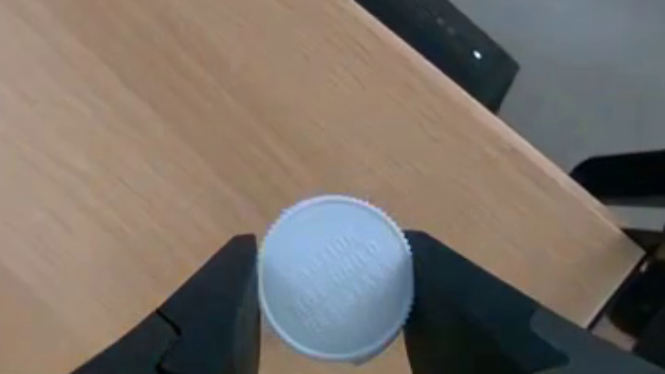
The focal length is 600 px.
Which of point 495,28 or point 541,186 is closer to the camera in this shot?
point 541,186

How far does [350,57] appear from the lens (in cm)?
16.5

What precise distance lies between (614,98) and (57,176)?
48.24 inches

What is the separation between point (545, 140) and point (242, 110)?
1107mm

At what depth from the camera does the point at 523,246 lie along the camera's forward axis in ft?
0.553

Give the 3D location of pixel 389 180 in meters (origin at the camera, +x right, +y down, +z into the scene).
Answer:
(0.015, -0.002, 0.165)

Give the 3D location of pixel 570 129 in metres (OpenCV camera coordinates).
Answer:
(0.456, -0.113, 1.185)

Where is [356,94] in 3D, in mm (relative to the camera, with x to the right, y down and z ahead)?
(6, -26, 165)

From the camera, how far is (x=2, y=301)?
0.501 feet

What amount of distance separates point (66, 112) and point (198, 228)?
4.8 cm

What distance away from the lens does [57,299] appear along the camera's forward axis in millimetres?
154

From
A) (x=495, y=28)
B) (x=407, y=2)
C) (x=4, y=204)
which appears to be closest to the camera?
(x=4, y=204)

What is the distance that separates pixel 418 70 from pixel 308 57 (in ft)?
0.101

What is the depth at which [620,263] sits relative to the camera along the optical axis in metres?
0.171

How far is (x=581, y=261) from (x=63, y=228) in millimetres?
141

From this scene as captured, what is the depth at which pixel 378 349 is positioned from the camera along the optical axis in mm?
95

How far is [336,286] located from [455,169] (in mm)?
80

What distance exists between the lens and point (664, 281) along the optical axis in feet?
0.489

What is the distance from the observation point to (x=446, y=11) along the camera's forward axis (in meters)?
0.675

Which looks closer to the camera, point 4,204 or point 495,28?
point 4,204

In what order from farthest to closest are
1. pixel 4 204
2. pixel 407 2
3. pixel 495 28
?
1. pixel 495 28
2. pixel 407 2
3. pixel 4 204

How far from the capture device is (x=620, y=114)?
119.8 centimetres
